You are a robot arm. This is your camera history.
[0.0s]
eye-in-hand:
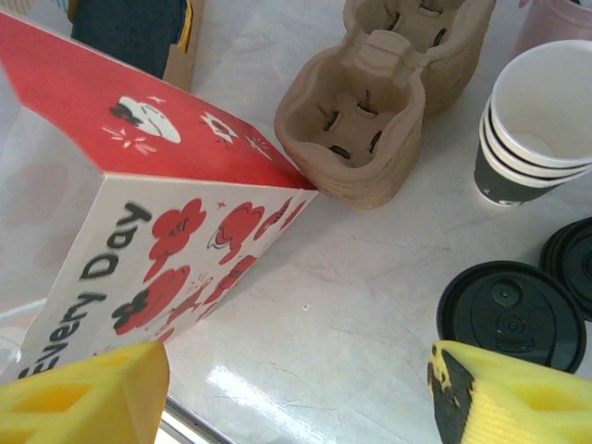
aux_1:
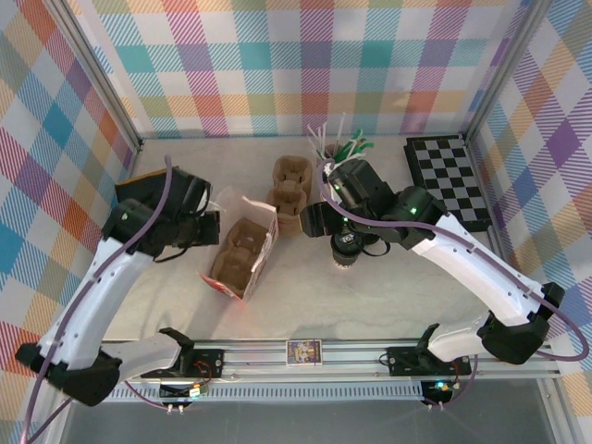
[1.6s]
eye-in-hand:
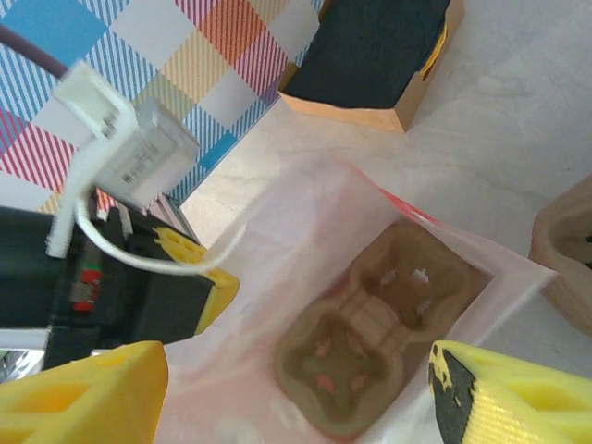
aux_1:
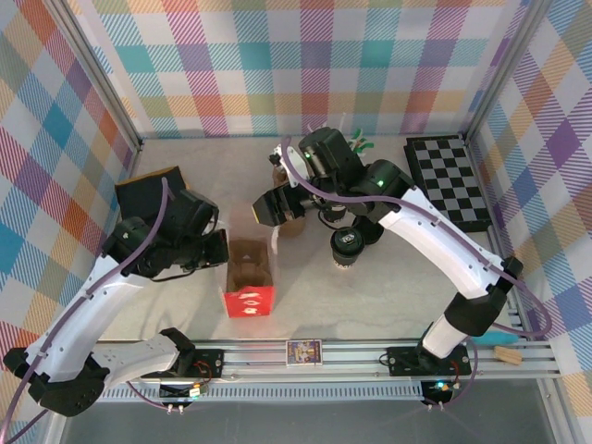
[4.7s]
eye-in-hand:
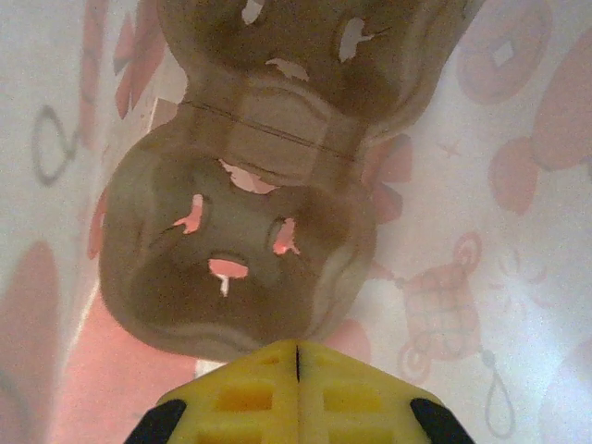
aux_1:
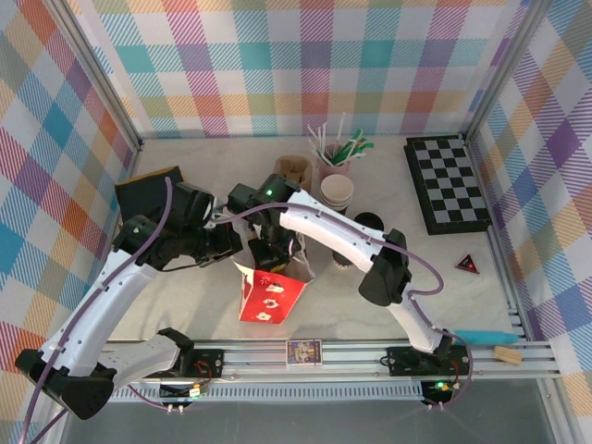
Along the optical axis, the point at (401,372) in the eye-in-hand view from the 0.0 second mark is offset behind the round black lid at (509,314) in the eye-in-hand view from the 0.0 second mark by 119mm.
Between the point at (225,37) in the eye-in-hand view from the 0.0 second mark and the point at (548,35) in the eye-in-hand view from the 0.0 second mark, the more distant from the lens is the point at (225,37) in the eye-in-hand view from the 0.0 second mark.
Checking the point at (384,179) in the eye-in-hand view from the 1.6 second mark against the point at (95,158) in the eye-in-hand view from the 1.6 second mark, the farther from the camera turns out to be the point at (384,179) in the eye-in-hand view from the 1.6 second mark.
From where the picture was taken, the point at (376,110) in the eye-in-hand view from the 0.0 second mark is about 318mm away.
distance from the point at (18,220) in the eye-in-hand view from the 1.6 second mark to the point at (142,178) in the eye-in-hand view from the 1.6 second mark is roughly 63mm
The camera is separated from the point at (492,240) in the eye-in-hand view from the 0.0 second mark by 359mm.
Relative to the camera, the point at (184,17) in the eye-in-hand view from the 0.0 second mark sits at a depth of 502mm.
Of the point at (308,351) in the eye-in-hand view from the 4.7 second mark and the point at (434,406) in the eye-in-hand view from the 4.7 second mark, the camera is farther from the point at (308,351) in the eye-in-hand view from the 4.7 second mark.
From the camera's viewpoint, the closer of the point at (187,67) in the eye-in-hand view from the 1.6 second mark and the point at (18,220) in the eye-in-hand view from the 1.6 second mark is the point at (18,220) in the eye-in-hand view from the 1.6 second mark.
